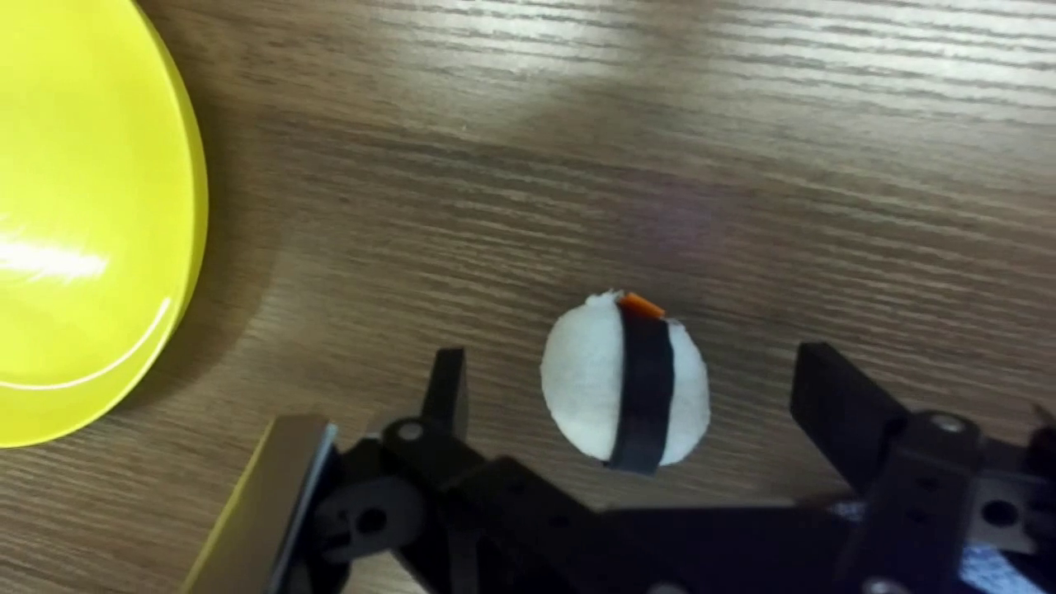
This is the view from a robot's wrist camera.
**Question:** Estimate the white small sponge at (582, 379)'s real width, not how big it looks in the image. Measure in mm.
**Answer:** I'd estimate 42 millimetres.

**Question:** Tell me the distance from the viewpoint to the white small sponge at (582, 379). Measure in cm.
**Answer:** It's roughly 15.4 centimetres from the lens.

